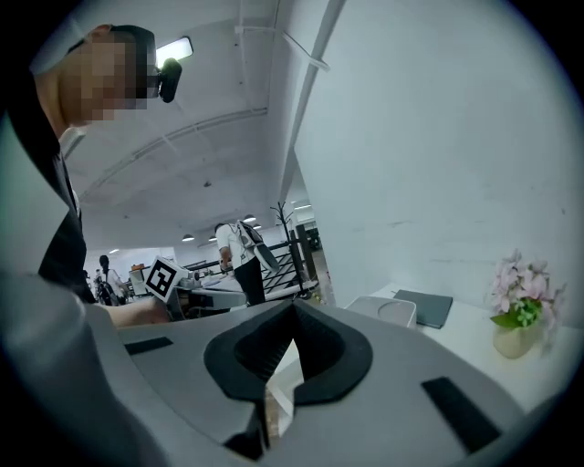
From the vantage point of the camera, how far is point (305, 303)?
103 millimetres

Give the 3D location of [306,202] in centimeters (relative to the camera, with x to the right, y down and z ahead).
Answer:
(46.6, -112.2, 521.0)

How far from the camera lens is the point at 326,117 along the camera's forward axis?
752 millimetres

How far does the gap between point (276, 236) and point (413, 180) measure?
17.876 ft

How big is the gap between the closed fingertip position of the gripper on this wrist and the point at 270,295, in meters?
2.852

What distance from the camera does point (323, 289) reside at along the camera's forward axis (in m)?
2.514

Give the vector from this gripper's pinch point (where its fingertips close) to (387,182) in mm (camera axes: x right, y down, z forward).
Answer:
(409, -265, 402)

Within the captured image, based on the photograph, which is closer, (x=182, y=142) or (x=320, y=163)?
(x=320, y=163)

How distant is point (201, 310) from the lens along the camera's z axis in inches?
8.43

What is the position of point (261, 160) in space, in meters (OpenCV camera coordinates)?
(-0.980, -2.166, 3.803)

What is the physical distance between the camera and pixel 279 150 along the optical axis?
6.575ft

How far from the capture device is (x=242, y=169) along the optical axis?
3.953m

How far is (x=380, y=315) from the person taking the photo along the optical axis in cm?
31.2

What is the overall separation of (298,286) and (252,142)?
350.0 centimetres

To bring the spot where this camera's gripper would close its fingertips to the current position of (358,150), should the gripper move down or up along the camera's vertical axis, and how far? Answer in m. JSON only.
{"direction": "up", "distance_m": 0.473}

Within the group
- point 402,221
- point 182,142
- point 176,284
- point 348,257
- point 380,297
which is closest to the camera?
point 176,284

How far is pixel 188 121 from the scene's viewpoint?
162.8cm

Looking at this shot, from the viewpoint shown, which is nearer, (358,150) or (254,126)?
(358,150)

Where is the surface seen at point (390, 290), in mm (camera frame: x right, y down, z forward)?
(442, 270, 531)

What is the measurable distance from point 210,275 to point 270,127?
9.585 feet

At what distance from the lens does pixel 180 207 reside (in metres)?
4.561

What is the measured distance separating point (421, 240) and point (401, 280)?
0.233m

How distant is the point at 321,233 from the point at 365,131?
106.8 centimetres

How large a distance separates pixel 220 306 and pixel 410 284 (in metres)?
0.710

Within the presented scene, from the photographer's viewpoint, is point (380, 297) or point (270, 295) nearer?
point (380, 297)

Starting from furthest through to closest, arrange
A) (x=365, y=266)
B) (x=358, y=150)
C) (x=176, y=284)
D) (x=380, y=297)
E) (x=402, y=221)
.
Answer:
(x=365, y=266)
(x=358, y=150)
(x=402, y=221)
(x=380, y=297)
(x=176, y=284)

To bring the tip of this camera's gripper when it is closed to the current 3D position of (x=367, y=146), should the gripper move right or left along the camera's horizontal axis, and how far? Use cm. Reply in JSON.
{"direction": "right", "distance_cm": 35.3}
